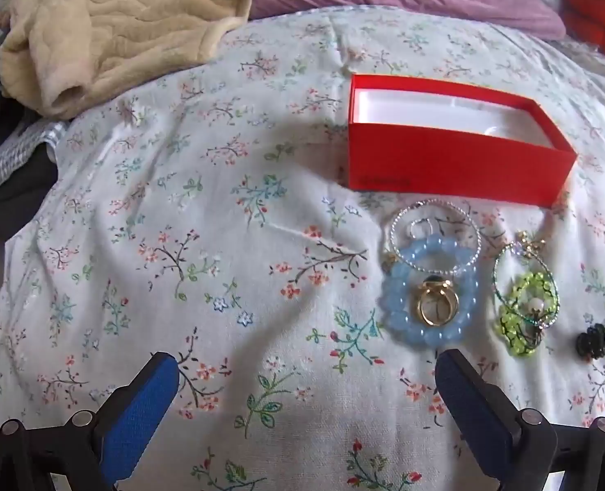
<question>Do you think the spot at pixel (503, 434) or the spot at pixel (329, 239) is closer to the camera?
(1) the spot at pixel (329, 239)
(2) the spot at pixel (503, 434)</question>
<answer>2</answer>
<question>Figure out the depth difference between the spot at pixel (239, 134) and the closer spot at pixel (188, 214)
(1) 2 inches
(2) 3 inches</question>
<answer>1</answer>
<question>Estimate how far from the lens the spot at pixel (551, 243) is.
(1) 7 inches
(2) 14 inches
(3) 3 inches</question>
<answer>1</answer>
<question>What's the z-distance of the spot at pixel (351, 19) from the camera?
(1) 10 inches
(2) 15 inches
(3) 25 inches</question>
<answer>2</answer>
<question>Guess how far the spot at pixel (503, 258) is from the lens.
(1) 4 inches
(2) 2 inches
(3) 7 inches
(4) 13 inches</question>
<answer>3</answer>
<question>How far is the spot at pixel (329, 239) away from the spot at pixel (239, 134)?
(1) 12 inches
(2) 3 inches
(3) 2 inches
(4) 6 inches</question>
<answer>4</answer>
